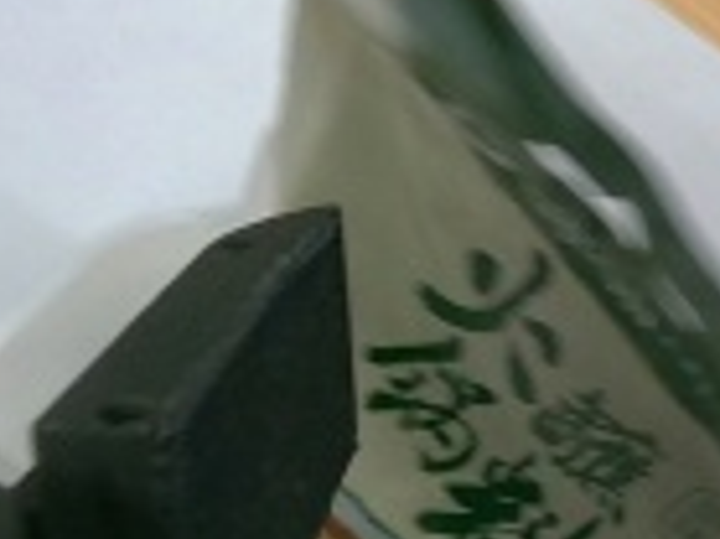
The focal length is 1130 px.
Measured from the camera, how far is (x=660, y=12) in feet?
1.039

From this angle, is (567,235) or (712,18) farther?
(712,18)

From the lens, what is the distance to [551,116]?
0.109 meters

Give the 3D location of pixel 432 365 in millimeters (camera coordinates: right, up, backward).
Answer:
(12, -15, -175)

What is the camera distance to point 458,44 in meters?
0.118

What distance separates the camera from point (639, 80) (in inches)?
12.05

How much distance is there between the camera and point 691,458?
142 mm

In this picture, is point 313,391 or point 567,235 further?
point 567,235

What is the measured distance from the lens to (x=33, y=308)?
0.863ft

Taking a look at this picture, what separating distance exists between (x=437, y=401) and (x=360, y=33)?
59 mm

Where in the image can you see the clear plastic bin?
(59, 329)

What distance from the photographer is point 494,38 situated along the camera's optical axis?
11.0 cm

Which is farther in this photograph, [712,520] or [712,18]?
[712,18]

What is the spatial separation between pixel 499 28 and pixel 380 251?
0.068 metres

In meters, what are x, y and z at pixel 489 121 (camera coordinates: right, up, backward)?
(0.015, 0.017, -0.126)

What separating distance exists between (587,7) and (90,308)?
15.5cm

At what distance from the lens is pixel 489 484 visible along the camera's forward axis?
17.5 centimetres

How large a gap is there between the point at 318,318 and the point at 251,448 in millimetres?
17
